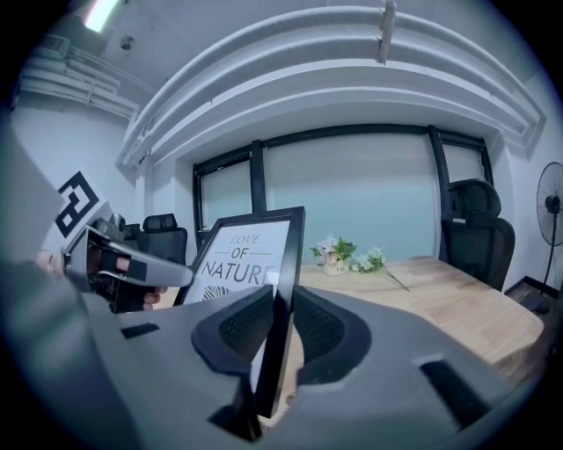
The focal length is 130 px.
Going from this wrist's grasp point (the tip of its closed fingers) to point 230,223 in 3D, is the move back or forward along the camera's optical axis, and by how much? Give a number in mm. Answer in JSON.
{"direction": "forward", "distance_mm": 75}

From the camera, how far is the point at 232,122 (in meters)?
0.92

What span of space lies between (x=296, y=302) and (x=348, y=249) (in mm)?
558

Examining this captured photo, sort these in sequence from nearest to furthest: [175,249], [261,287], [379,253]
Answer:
[261,287] → [379,253] → [175,249]

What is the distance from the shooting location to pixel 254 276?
4.93 inches

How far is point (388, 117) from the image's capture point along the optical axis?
713 millimetres

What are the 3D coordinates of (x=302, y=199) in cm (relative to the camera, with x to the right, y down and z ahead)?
(16.3, -19.3, 113.7)

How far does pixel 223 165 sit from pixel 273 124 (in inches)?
27.73

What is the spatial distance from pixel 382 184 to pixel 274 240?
1.17 meters

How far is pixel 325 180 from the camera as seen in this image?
1.06 metres

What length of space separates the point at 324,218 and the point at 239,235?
3.305 feet

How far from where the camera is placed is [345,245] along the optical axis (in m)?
0.58

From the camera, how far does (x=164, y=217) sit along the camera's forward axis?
1066 mm

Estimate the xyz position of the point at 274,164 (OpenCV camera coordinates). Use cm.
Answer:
(-8.9, -53.5, 119.6)

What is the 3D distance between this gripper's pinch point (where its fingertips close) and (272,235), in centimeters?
5.2

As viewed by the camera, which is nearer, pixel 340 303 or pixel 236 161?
pixel 340 303

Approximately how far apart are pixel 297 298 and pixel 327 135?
1.27 meters

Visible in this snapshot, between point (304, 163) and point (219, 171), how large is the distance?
956 millimetres

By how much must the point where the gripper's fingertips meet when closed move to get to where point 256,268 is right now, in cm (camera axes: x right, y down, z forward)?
(-2.1, -0.5, 2.2)

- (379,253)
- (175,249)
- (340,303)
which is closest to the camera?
(340,303)

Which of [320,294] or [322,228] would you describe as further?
[322,228]

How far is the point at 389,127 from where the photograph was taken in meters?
0.81

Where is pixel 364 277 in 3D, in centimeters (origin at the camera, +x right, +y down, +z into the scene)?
(37.0, 25.7, 52.3)

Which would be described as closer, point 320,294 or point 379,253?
point 320,294

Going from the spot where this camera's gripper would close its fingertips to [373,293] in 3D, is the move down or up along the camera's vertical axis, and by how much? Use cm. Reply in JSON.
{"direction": "down", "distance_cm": 21.3}

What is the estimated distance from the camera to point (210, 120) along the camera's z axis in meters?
0.96

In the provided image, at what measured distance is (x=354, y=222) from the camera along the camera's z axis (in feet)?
3.29
